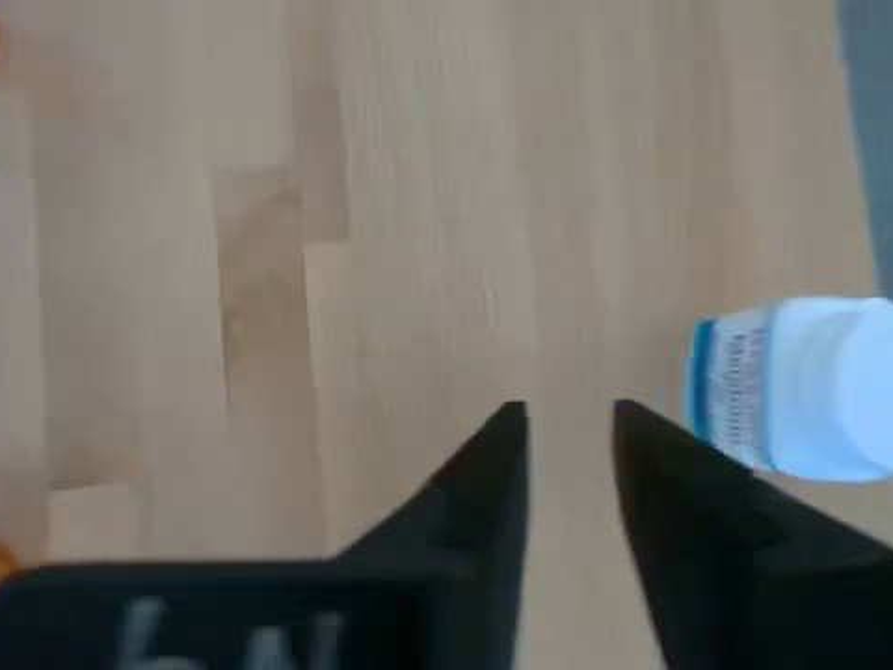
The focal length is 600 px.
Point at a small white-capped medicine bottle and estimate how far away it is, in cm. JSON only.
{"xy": [836, 382], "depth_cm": 13.6}
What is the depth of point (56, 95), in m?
0.34
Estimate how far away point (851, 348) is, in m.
0.14
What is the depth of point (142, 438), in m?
0.32
